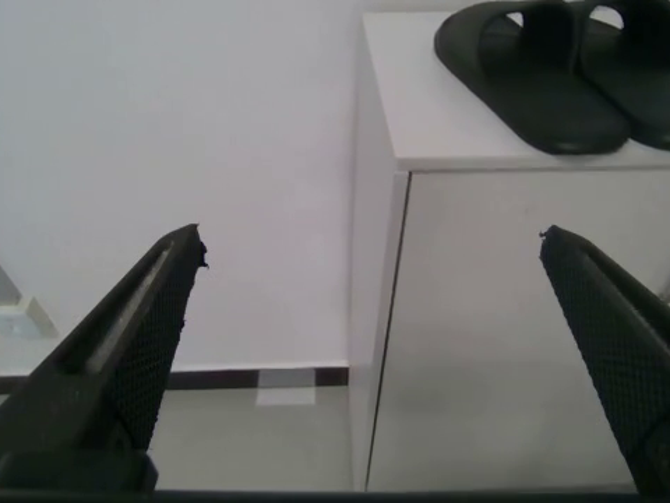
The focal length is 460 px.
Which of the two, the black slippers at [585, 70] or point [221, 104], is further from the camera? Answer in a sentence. That's point [221, 104].
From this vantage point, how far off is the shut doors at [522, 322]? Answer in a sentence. The depth is 0.324 meters.
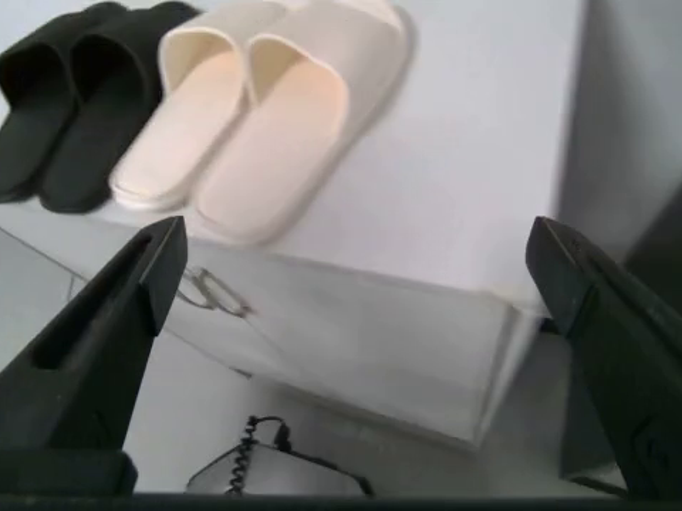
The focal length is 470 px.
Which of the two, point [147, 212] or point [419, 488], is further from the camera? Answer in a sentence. That's point [419, 488].
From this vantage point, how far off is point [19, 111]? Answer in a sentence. The depth is 0.375 meters.
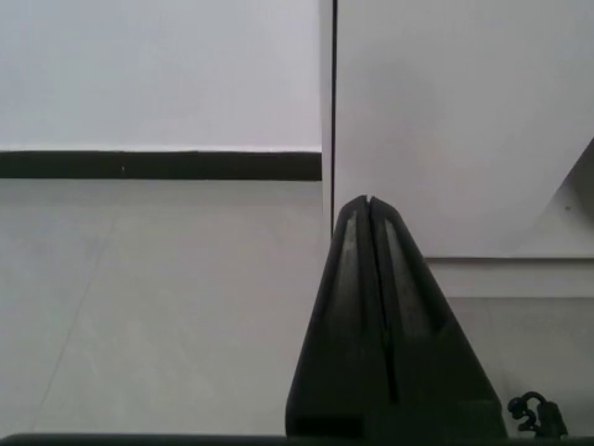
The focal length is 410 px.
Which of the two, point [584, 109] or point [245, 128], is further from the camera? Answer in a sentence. That's point [245, 128].
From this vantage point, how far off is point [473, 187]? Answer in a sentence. The depth is 0.354 meters.
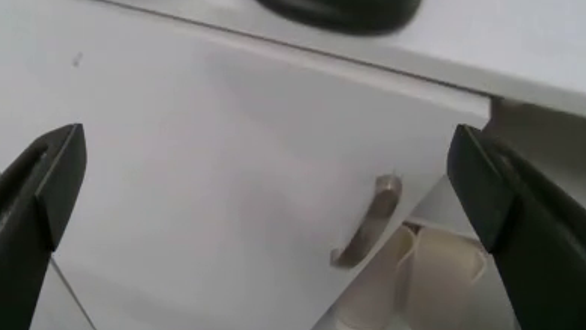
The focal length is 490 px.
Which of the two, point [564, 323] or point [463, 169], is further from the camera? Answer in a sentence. That's point [463, 169].
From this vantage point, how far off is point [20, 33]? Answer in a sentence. The depth is 0.222 meters.
